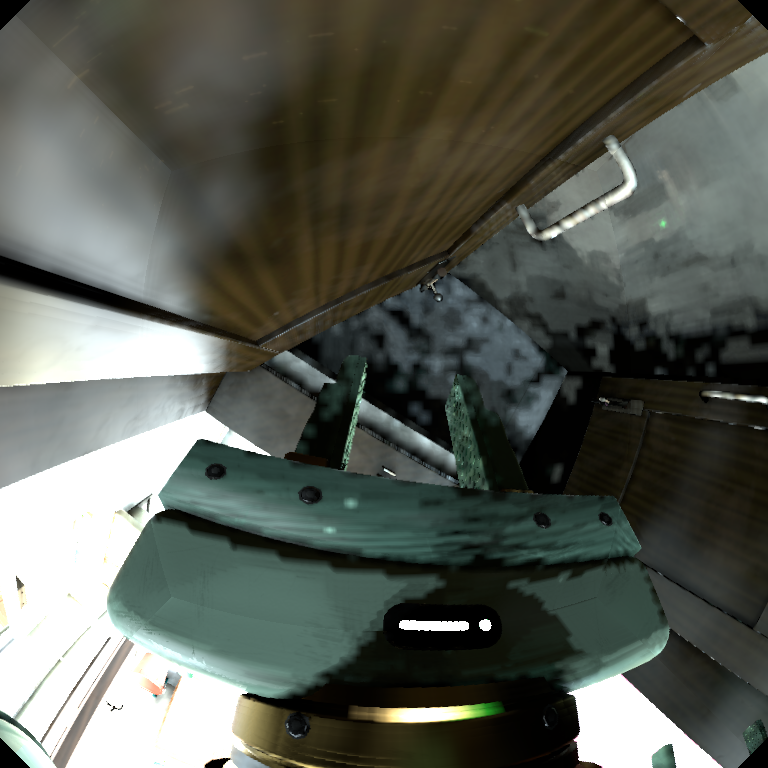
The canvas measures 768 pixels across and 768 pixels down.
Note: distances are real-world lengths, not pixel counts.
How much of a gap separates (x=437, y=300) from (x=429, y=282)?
0.096ft

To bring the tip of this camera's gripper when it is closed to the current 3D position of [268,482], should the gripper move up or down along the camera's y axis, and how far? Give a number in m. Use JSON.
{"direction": "down", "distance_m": 0.020}

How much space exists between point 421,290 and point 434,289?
45 mm

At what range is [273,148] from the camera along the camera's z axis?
7.0cm

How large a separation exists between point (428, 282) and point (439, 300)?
3.2 cm

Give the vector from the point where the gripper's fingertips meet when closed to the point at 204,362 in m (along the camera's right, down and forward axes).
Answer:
(-0.169, -0.019, 0.092)

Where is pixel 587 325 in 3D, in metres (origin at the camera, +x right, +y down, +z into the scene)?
(0.835, -0.240, 1.090)

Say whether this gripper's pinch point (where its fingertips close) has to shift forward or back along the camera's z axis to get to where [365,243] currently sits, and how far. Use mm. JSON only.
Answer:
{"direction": "forward", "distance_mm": 48}

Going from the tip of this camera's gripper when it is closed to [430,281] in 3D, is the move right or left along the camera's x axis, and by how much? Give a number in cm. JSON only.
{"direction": "right", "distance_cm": 5.6}

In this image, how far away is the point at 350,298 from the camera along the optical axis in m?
0.335

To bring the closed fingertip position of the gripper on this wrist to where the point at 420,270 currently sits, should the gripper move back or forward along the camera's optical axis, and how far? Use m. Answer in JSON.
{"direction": "forward", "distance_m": 0.212}

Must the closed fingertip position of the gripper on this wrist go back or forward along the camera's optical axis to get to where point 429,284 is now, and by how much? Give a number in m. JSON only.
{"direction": "forward", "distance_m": 0.297}

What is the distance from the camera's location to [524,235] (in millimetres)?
881

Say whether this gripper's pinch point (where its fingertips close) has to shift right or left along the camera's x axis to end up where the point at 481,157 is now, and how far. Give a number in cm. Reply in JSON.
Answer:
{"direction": "right", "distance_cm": 4.0}

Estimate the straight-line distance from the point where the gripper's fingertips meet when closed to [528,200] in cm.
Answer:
21.3

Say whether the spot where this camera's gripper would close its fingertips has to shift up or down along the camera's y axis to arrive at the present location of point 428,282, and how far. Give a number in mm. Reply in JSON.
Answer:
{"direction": "up", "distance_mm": 150}

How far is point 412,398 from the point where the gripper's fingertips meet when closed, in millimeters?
1322

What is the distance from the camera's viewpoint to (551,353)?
1551 millimetres

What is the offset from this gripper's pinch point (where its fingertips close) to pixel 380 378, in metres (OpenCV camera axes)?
(-0.028, -0.025, 1.286)

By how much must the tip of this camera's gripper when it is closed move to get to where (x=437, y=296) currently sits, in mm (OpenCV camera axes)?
(67, -128, 294)
